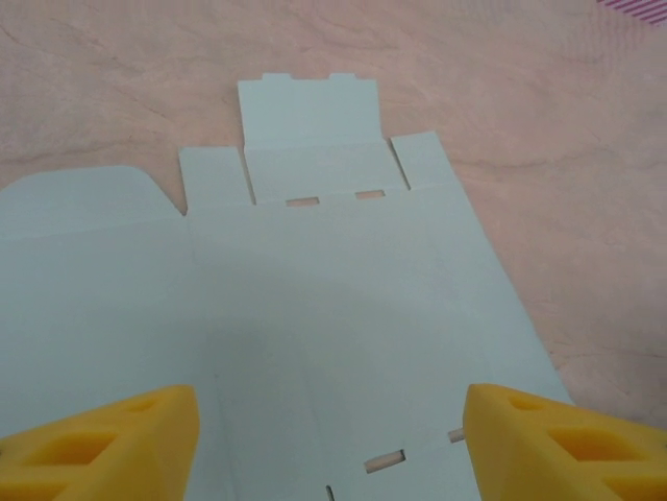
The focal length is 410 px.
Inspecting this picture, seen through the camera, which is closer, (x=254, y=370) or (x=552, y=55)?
(x=254, y=370)

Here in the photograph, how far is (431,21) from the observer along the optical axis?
1.242 ft

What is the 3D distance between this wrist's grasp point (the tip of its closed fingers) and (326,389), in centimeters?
10.9

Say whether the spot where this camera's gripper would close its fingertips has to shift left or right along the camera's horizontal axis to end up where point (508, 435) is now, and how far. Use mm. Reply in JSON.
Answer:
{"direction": "right", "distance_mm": 32}

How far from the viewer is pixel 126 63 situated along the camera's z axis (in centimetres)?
26.8

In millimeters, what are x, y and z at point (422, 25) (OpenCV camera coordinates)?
(87, -207, 372)

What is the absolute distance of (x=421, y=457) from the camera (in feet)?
0.629

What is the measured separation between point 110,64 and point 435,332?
0.264 meters

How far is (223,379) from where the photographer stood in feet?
0.618

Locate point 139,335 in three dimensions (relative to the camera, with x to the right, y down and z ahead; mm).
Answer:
(-88, 39, 189)

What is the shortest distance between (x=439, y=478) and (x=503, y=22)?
0.422m

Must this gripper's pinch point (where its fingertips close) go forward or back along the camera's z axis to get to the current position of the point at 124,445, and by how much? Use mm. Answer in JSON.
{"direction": "back", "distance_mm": 27}

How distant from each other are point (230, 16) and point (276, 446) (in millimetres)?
305

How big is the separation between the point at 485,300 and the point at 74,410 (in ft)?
0.708

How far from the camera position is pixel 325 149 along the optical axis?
27.1 cm

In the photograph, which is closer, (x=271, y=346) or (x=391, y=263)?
(x=271, y=346)

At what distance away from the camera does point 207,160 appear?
0.805ft

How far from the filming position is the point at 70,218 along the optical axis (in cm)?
20.9

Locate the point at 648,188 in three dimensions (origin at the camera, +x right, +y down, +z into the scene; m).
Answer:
(0.264, -0.052, 0.332)

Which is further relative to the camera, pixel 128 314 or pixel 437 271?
pixel 437 271

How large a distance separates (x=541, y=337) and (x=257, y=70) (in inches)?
10.14

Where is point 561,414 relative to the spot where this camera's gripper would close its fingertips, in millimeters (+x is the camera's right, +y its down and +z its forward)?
(42, -6, -19)

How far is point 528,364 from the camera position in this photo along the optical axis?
0.750 ft

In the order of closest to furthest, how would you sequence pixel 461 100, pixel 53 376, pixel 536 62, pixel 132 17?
pixel 53 376 < pixel 132 17 < pixel 461 100 < pixel 536 62

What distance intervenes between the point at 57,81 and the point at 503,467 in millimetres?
300

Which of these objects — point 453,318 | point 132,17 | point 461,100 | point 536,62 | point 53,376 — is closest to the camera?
point 53,376

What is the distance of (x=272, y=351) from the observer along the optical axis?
20.0cm
